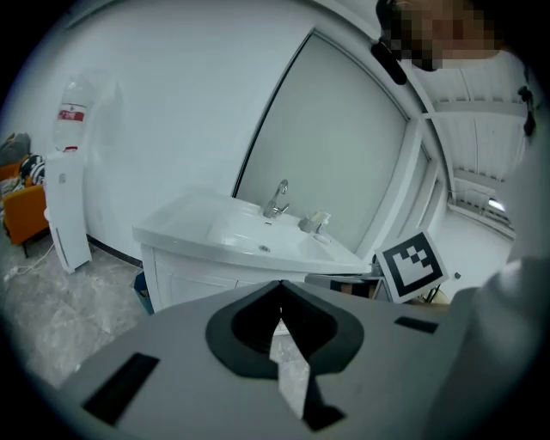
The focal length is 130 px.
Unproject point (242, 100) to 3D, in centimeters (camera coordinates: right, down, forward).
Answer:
(-19.9, -67.6, 57.7)

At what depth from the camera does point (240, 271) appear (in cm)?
40.6

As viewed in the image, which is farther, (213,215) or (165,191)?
(165,191)

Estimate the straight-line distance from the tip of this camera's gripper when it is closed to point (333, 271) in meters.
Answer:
0.500

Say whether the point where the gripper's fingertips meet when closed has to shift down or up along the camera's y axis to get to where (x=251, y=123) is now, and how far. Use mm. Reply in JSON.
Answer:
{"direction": "up", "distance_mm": 604}

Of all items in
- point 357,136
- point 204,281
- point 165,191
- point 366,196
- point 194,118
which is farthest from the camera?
point 366,196

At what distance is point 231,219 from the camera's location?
66.9 centimetres

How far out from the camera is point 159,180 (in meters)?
0.612

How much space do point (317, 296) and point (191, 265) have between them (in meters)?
0.419

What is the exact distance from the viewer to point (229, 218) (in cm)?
66.5

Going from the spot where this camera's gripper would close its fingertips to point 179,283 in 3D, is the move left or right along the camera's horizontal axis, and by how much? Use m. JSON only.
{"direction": "left", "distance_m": 0.357}

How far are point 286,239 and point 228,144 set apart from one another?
673 mm

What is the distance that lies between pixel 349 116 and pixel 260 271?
4.512 ft

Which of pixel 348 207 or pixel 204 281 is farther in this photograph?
pixel 348 207

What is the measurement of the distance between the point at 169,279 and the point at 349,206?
4.756 feet

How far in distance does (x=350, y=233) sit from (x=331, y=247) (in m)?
0.770

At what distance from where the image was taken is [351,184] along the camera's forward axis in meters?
1.129

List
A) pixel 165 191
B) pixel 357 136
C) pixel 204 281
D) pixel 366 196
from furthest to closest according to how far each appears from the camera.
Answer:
pixel 366 196 → pixel 357 136 → pixel 165 191 → pixel 204 281

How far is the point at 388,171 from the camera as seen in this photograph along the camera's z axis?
1.208 metres

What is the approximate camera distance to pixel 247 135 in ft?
2.165

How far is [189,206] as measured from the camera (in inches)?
19.80

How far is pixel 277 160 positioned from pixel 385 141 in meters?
1.284

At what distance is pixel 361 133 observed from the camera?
96.8cm

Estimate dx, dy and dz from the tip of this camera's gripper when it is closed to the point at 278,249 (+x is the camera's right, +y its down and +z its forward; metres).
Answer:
(0.000, 0.131, 0.651)

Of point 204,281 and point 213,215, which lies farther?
point 213,215

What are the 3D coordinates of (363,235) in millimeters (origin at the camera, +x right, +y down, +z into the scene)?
(1087, 216, 1448)

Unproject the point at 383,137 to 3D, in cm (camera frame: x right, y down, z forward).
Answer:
(115.8, -89.4, 103.5)
